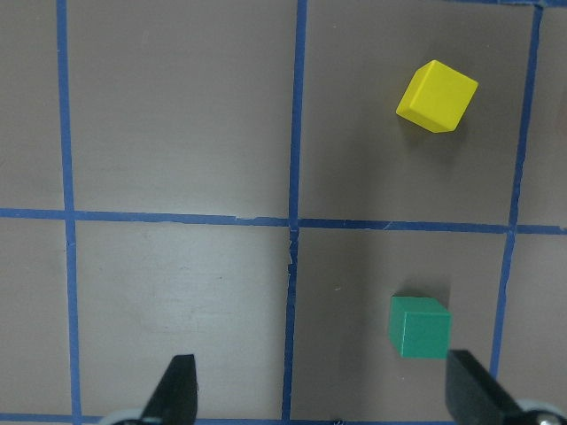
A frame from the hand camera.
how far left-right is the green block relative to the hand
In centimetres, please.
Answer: 12.2 cm right
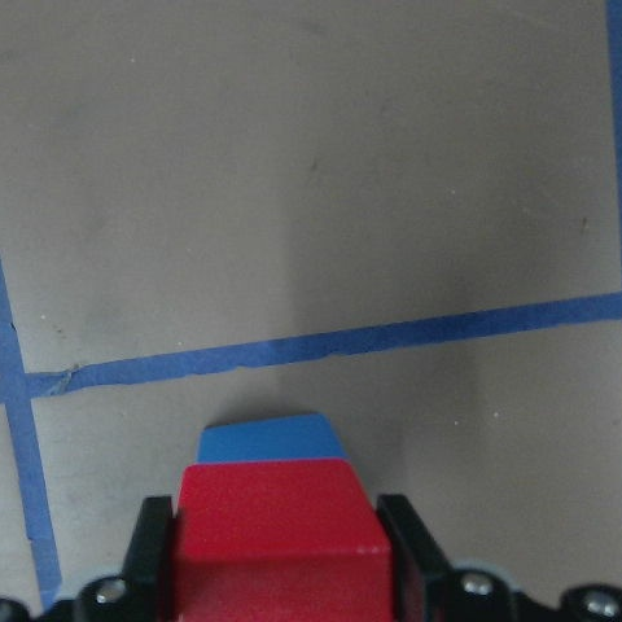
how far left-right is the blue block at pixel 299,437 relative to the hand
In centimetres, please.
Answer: 1.3 cm right
